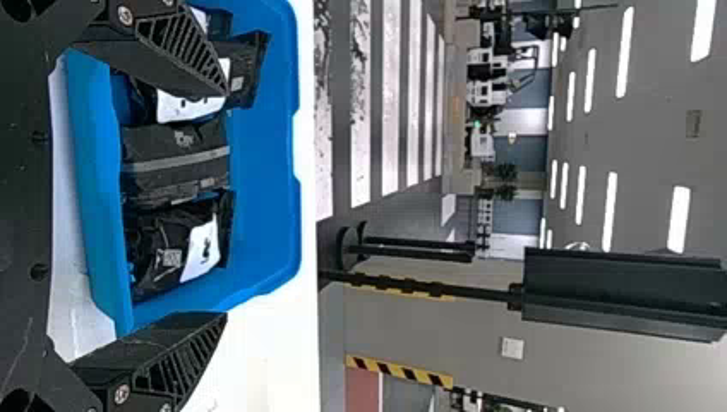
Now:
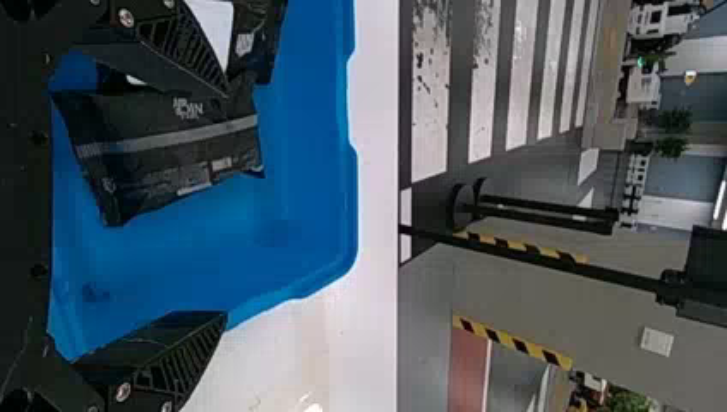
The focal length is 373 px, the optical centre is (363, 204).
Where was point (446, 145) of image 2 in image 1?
[332, 191]
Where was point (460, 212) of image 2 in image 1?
[347, 253]
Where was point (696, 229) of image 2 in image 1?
[528, 249]
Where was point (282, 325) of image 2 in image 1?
[233, 332]
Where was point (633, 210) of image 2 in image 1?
[485, 246]
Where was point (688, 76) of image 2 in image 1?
[511, 136]
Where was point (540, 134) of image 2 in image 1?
[409, 182]
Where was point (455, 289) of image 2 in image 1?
[346, 328]
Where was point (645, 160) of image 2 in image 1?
[490, 203]
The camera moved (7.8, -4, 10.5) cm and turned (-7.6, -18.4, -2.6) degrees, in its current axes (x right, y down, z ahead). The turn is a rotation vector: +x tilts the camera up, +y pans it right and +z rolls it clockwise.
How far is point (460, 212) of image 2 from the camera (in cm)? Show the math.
Match in image 1: (347, 253)
Lens distortion: small
Corrected for the turn = (347, 253) rotated by (7.6, 18.4, 2.6) degrees = (468, 206)
Shift in x = 468 − 460 = 8 px, too small to triangulate
Depth by eye ≈ 249.1 cm
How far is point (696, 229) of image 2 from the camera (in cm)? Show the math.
Match in image 1: (528, 249)
Lens distortion: small
Corrected for the turn = (528, 249) rotated by (7.6, 18.4, 2.6) degrees = (697, 216)
Shift in y = 216 − 229 = -13 px
Pixels from centre = 216 − 204 = 12 px
Depth = (focal length × move down − pixels from centre × move ahead) / shift = (373 × (-4) − 12 × 10.5) / (-13) = (-1492 − 126) / (-13) = -1618 / (-13) = 124.5 cm
